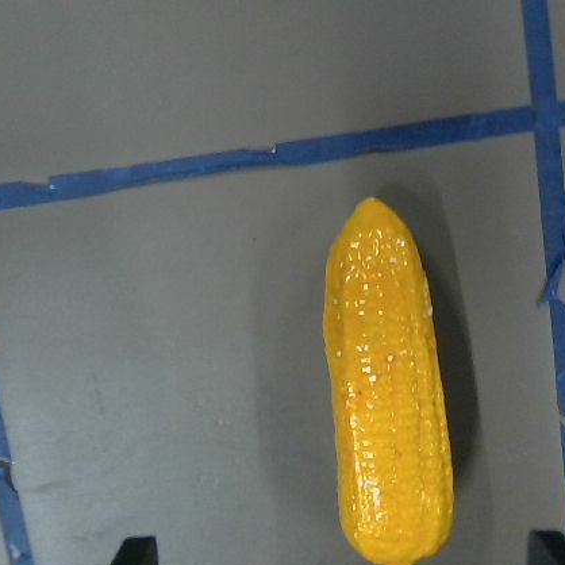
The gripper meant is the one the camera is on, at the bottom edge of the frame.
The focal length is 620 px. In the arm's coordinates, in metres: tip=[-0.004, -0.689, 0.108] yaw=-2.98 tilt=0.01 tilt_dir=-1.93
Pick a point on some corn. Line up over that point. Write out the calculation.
Corn: at (395, 496)
Where the gripper would land: (321, 447)
Error right in the picture: about 0.024 m
Error up in the picture: about -0.007 m
Picture right, in the arm's axes = (cos(yaw), sin(yaw)) = (cos(-2.98), sin(-2.98)) = (-0.987, -0.161)
Picture up, in the arm's axes = (-sin(yaw), cos(yaw)) = (0.161, -0.987)
Move = error right * picture right + error up * picture up = 0.024 * (-0.987, -0.161) + (-0.007) * (0.161, -0.987) = (-0.025, 0.003) m
Target = tip + move = (-0.004, -0.689) + (-0.025, 0.003) = (-0.029, -0.686) m
Distance to move = sqrt((-0.025)^2 + 0.003^2) = 0.025 m
Lined up to begin with (within 0.02 m)? 0.025 >= 0.02, so no
